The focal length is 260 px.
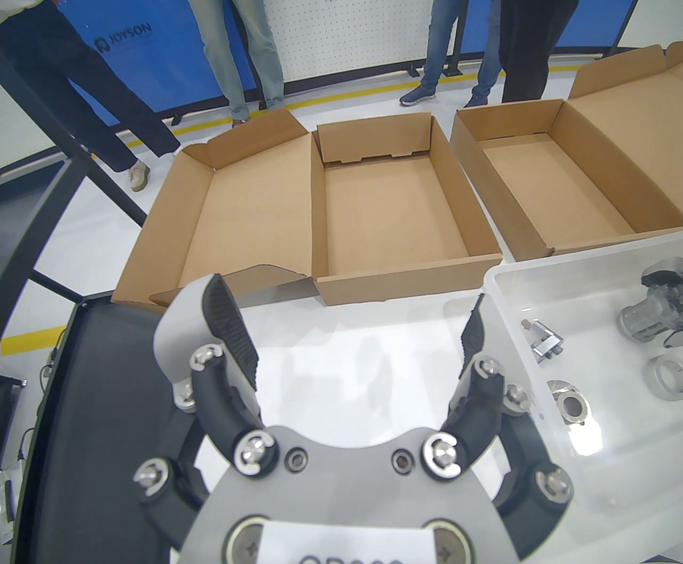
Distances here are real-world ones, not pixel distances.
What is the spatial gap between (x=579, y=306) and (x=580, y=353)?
61 millimetres

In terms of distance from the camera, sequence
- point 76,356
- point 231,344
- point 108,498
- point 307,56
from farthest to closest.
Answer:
point 307,56
point 76,356
point 108,498
point 231,344

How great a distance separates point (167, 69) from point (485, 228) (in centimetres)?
208.9

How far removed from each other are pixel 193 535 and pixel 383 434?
248mm

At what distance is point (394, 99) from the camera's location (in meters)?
1.61

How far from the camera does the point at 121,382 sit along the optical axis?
532 millimetres

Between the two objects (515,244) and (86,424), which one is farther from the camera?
(86,424)

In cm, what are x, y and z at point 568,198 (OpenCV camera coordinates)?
(37.6, -13.7, 38.9)

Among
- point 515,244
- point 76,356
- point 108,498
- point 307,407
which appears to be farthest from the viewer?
point 76,356

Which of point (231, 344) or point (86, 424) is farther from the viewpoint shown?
point (86, 424)

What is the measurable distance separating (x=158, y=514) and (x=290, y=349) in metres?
0.26

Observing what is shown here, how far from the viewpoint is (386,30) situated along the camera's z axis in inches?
58.76

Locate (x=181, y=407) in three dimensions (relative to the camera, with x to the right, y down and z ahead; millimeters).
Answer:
(-51, 41, 83)

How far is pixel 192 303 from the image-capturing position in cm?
9.6

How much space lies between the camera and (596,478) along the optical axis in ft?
0.70

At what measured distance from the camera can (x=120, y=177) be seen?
158.0 centimetres

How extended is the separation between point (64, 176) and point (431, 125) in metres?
0.59

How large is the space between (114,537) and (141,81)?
2.19 m

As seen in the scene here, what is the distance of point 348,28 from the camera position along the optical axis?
4.797ft

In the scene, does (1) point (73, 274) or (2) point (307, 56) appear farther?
(2) point (307, 56)

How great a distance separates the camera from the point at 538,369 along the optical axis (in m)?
0.20

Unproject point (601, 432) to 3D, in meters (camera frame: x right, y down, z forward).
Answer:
(0.272, 0.151, 0.233)

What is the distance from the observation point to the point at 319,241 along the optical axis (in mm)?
353
